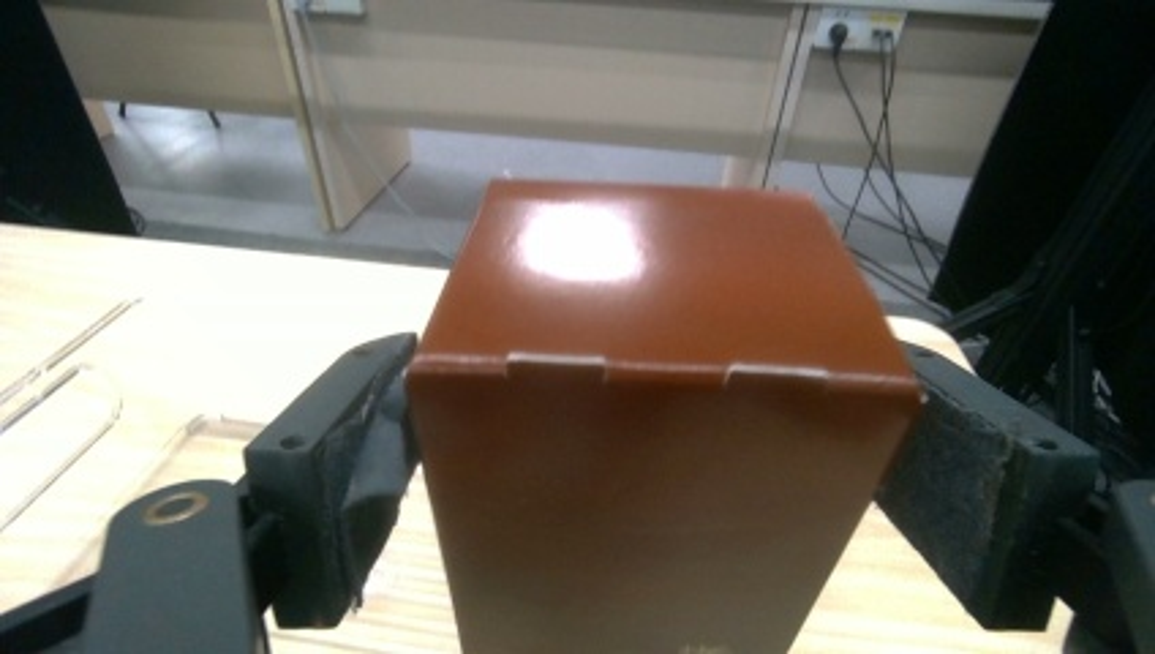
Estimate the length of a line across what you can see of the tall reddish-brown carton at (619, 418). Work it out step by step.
Real size ≈ 4.4 cm
Endpoints: (415, 418), (911, 418)
Size in pixels = 911 - 415 = 496 px
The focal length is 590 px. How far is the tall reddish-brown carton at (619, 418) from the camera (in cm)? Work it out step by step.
Distance from the camera = focal length · real size / size in pixels = 590 · 4.4 / 496 = 5.2 cm
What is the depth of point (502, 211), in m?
0.071
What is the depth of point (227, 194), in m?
1.796
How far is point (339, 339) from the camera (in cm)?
36.0
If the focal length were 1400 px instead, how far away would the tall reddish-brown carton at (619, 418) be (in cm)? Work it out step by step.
Distance from the camera = focal length · real size / size in pixels = 1400 · 4.4 / 496 = 12.4 cm
